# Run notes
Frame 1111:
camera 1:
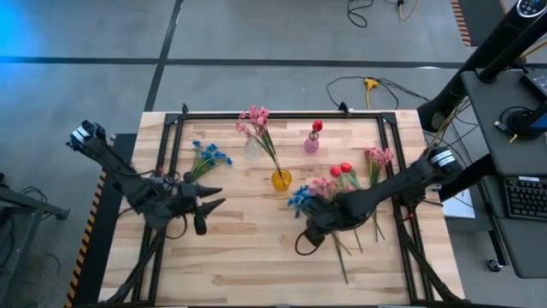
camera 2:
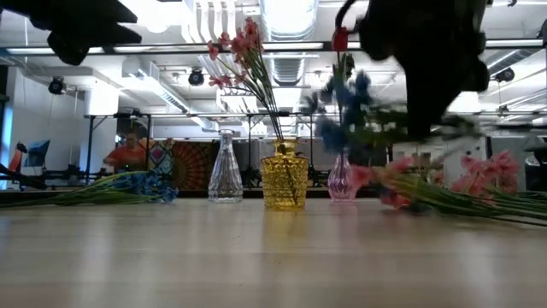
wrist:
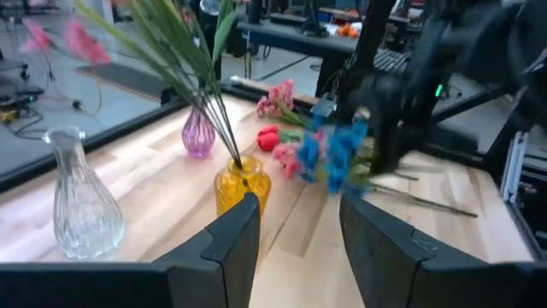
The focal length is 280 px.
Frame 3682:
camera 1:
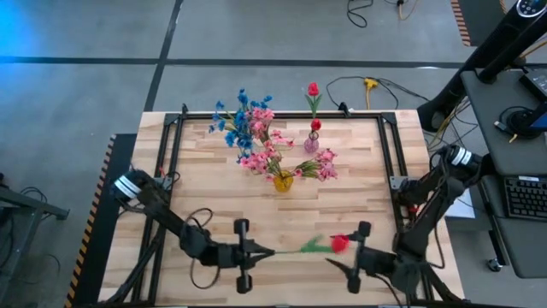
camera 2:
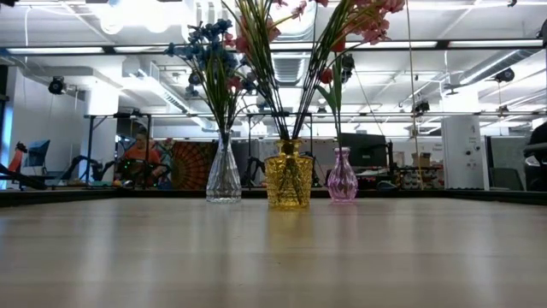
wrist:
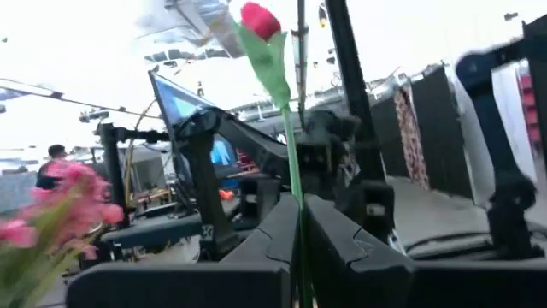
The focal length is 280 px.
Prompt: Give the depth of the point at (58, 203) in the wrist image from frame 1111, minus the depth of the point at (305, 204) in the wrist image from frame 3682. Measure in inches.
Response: 7.5 in

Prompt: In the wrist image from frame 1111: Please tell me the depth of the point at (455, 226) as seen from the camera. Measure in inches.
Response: approx. 17.8 in

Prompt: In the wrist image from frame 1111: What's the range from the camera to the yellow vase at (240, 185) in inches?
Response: approx. 13.1 in

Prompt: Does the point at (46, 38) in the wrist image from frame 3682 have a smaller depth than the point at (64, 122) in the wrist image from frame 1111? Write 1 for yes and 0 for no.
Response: 0

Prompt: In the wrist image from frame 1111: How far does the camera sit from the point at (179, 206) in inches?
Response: approx. 15.8 in

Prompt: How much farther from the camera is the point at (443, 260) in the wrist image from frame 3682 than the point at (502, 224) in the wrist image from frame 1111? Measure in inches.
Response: 3.3 in

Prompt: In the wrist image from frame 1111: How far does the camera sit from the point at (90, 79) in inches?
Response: approx. 109.9 in

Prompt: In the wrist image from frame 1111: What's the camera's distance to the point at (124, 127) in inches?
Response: approx. 21.3 in

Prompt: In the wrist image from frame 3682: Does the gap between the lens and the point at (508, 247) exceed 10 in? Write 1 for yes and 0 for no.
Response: 1

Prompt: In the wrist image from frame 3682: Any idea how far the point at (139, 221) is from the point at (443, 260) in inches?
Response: approx. 39.2 in

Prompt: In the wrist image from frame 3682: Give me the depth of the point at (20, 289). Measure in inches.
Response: approx. 8.3 in

